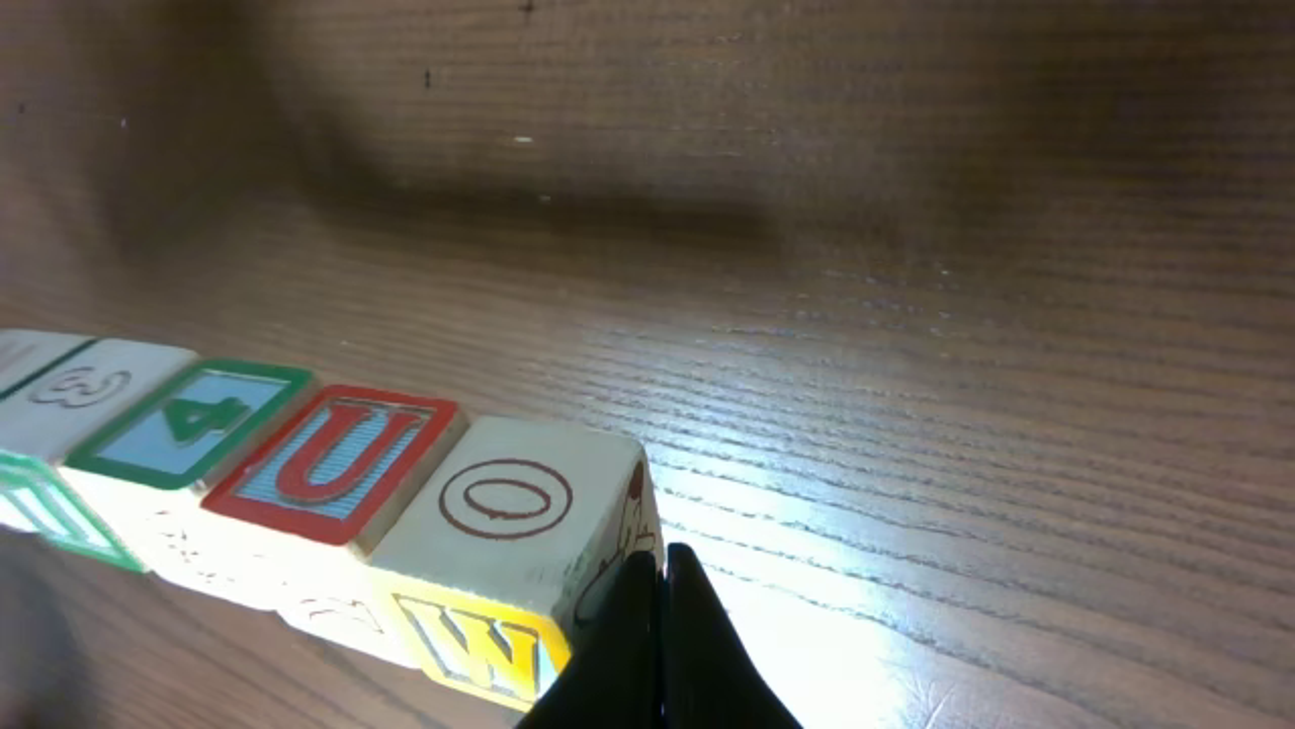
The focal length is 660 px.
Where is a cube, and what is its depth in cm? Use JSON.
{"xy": [514, 535], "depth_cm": 8.8}
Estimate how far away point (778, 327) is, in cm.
16.8
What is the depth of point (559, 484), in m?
0.10
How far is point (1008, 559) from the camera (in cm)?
15.7
